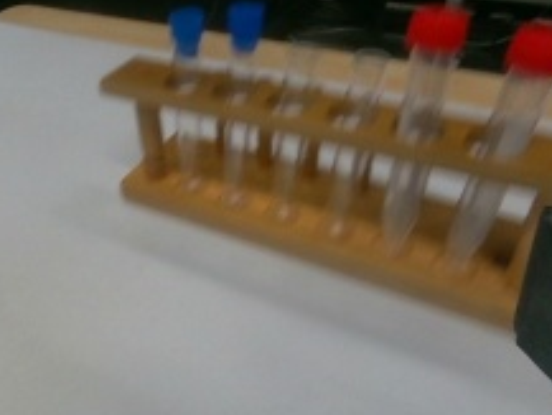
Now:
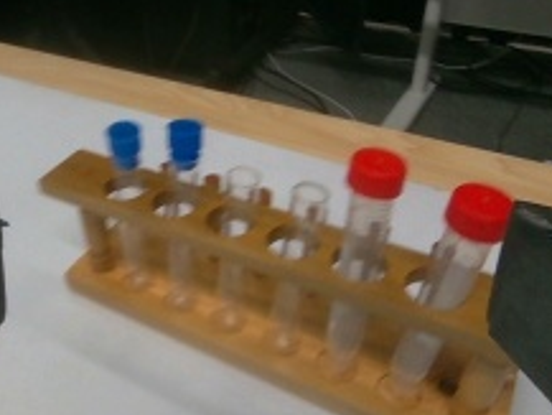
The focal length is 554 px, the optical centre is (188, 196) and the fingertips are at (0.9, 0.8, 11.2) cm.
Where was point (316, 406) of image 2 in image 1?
[372, 287]
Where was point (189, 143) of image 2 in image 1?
[249, 26]
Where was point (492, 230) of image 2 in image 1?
out of view
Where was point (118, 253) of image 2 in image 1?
[172, 162]
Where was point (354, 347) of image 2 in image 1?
[409, 227]
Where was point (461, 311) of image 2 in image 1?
[523, 158]
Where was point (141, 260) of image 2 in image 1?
[195, 168]
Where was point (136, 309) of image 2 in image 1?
[190, 210]
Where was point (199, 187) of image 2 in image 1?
[257, 75]
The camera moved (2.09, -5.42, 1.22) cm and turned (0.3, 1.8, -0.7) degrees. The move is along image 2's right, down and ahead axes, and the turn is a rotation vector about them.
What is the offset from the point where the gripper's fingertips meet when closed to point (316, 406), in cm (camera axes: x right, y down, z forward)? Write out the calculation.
In image 1: (372, 287)
Lens distortion: small
Without the rotation = (372, 287) rotated by (-0.3, -1.8, 0.7) degrees = (352, 291)
Shift in y = 291 - 406 = -115 px
Pixels from centre = 291 - 196 = 95 px
Depth = (focal length · move down - pixels from centre · move ahead) / shift = (554 · (-5.42) - 95 · 1.22) / (-115) = (-3002.68 - 115.9) / (-115) = -3118.58 / (-115) = 27.1 cm
Right of the camera = (x - centre x) · depth / focal length = (316 - 188) · 27.1 / 554 = 6.3 cm
Down from the camera = (y - centre y) · depth / focal length = (406 - 196) · 27.1 / 554 = 10.3 cm
From the fingertips = (right, down, depth) - fingertips = (6.3, 10.3, 27.1) - (0.9, 0.8, 11.2) = (5.4, 9.5, 15.9) cm
Would closing now pinch that exact spot? no
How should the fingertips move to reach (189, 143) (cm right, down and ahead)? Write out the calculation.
In image 1: (249, 26)
Lens distortion: small
Without the rotation = (249, 26) rotated by (-0.3, -1.8, 0.7) degrees = (233, 30)
Shift in y = 30 - 143 = -113 px
Pixels from centre = 30 - 196 = -166 px
Depth = (focal length · move down - pixels from centre · move ahead) / shift = (554 · (-5.42) - (-166) · 1.22) / (-113) = (-3002.68 - (-202.52)) / (-113) = -2800.16 / (-113) = 24.8 cm
Right of the camera = (x - centre x) · depth / focal length = (189 - 188) · 24.8 / 554 = 0.0 cm
Down from the camera = (y - centre y) · depth / focal length = (143 - 196) · 24.8 / 554 = -2.4 cm
From the fingertips = (right, down, depth) - fingertips = (0.0, -2.4, 24.8) - (0.9, 0.8, 11.2) = (-0.9, -3.2, 13.6) cm
Would closing now pinch that exact spot? no
